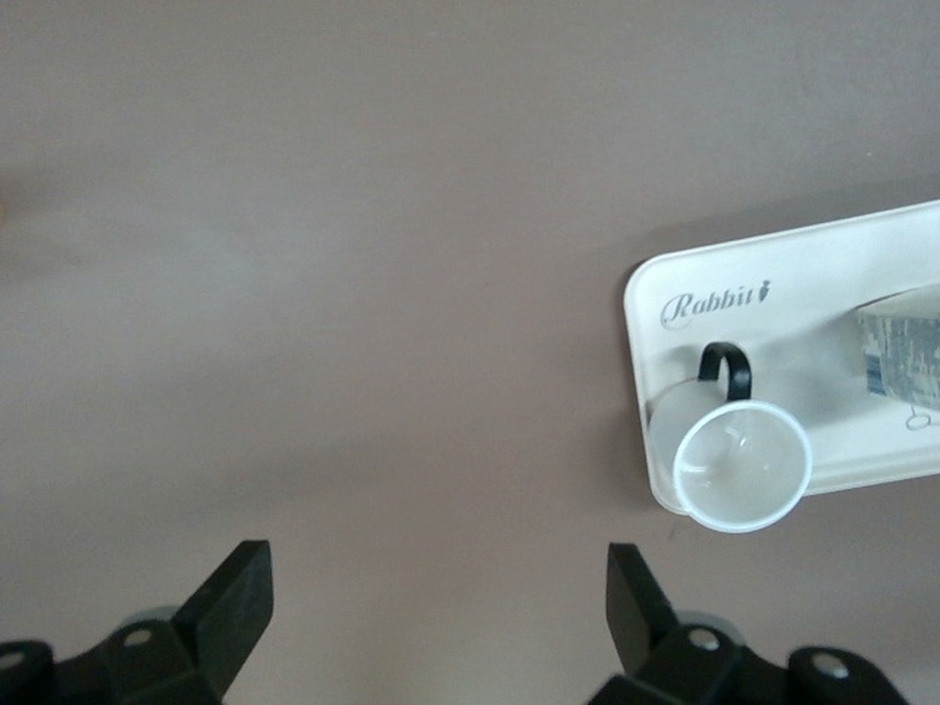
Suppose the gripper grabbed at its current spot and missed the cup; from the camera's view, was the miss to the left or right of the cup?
Left
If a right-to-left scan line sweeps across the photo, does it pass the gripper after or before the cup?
After
